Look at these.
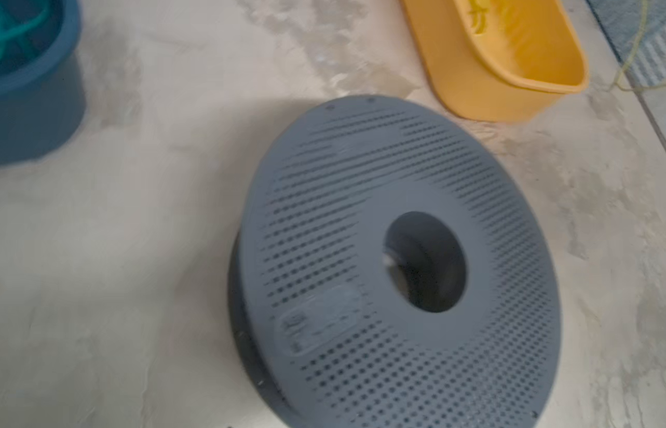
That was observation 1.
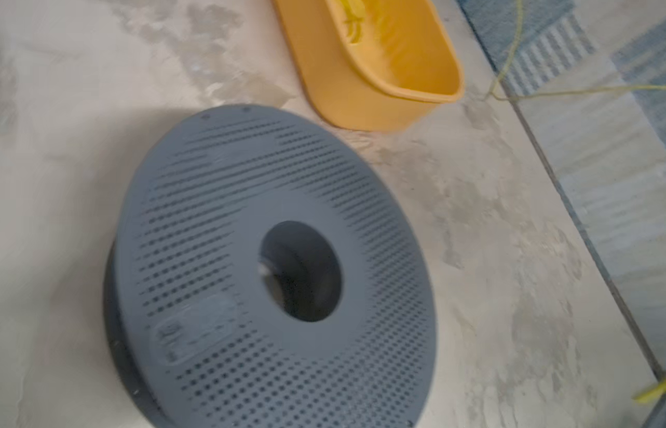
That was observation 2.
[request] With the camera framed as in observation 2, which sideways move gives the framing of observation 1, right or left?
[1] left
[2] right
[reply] 1
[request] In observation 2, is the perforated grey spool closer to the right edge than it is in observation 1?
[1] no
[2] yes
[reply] 1
